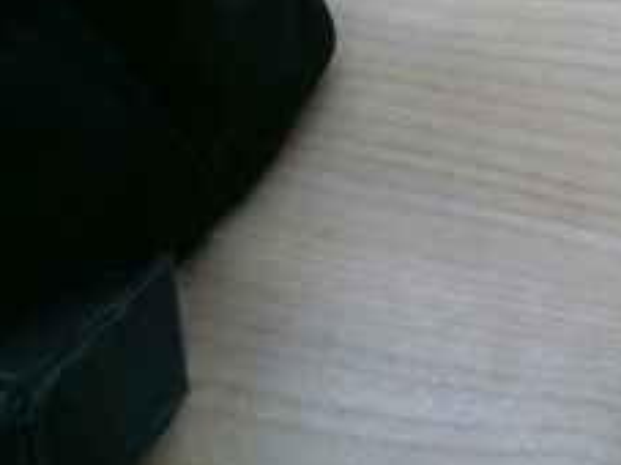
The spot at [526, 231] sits 11.8 centimeters from the camera.
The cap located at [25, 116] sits 8.2 centimeters from the camera.
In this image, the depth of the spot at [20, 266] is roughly 9.5 centimeters.
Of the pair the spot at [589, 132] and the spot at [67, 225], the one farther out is the spot at [589, 132].
